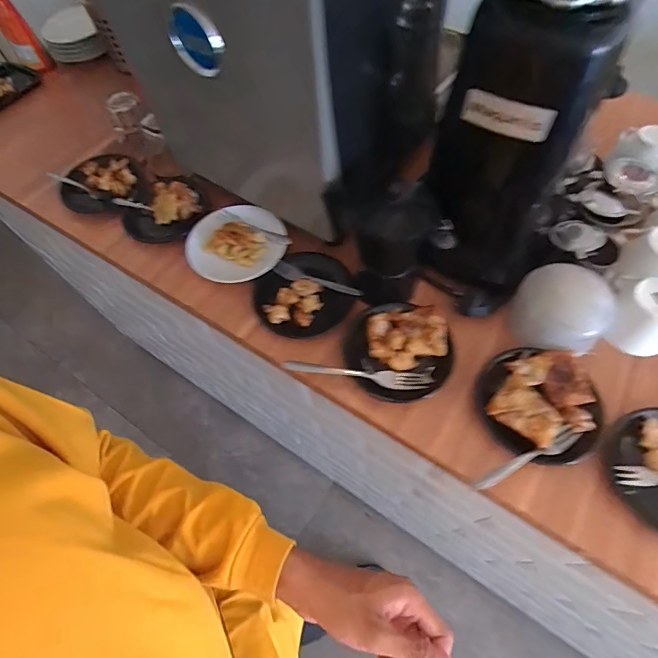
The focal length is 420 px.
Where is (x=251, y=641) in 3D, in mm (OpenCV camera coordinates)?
(-78, 312, 415)

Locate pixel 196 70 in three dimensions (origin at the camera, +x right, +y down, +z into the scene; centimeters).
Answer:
(-16.1, -31.4, 50.5)

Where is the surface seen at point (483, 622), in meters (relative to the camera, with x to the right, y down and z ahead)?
(0.436, 0.825, 1.172)

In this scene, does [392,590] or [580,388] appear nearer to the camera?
[392,590]

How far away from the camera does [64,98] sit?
0.928m

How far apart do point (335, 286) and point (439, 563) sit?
1.029 metres

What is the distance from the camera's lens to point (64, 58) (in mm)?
1011

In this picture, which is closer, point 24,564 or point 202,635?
point 24,564

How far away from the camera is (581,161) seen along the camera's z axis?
65.9 cm

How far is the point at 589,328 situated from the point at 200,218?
0.577 m

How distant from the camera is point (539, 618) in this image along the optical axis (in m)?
1.127

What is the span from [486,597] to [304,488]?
63.0 cm

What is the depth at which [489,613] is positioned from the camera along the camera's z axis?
1.170m

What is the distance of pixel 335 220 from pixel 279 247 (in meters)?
0.118

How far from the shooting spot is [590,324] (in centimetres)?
49.3

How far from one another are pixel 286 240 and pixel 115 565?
1.601ft

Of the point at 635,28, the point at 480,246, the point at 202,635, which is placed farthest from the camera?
the point at 635,28

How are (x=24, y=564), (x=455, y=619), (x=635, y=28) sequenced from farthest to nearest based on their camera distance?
(x=635, y=28)
(x=455, y=619)
(x=24, y=564)

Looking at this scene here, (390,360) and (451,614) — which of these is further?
(451,614)

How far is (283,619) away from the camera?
1.580 feet

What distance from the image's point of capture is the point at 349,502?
4.562 ft

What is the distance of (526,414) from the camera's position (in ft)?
1.581

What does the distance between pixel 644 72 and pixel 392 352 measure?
5.339 ft
